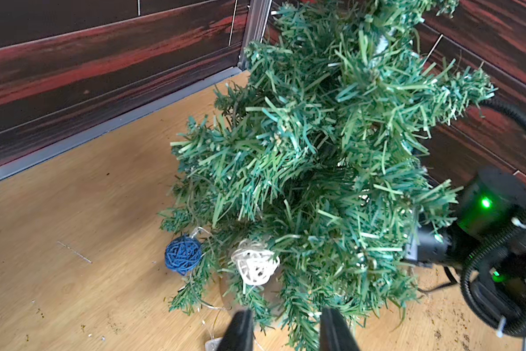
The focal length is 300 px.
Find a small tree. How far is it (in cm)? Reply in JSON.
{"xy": [303, 174], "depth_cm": 19.8}
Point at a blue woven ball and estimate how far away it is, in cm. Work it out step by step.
Location: (183, 252)
Edge pixels: (167, 246), (198, 261)
Apparent size = √((198 − 167)² + (261 − 246)²) = 34 px
Real size ≈ 2.9 cm
Distance from the camera = focal length × real size / apparent size = 300 × 2.9 / 34 = 25.6 cm
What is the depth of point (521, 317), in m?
0.246
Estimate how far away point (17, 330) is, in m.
0.309
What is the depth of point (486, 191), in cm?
27.8
